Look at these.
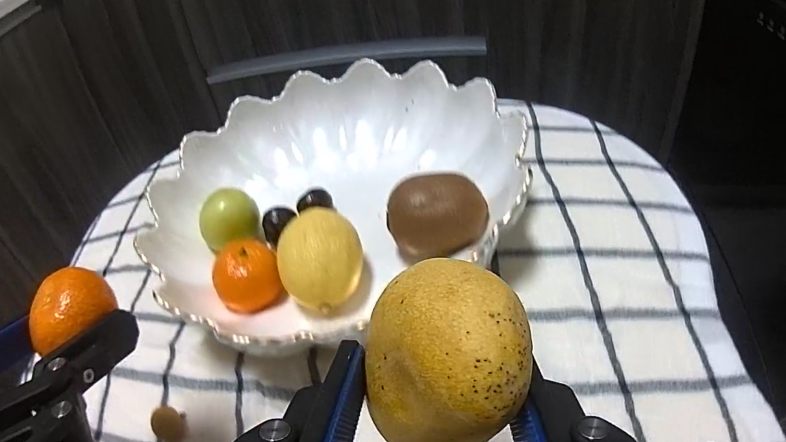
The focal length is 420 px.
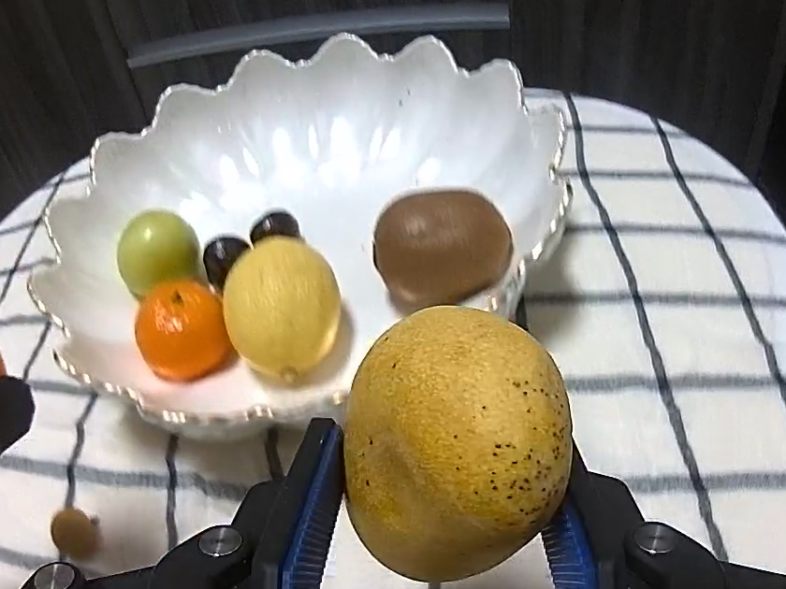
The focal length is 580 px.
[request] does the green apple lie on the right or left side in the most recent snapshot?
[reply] left
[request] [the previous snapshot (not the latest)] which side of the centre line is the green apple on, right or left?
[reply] left
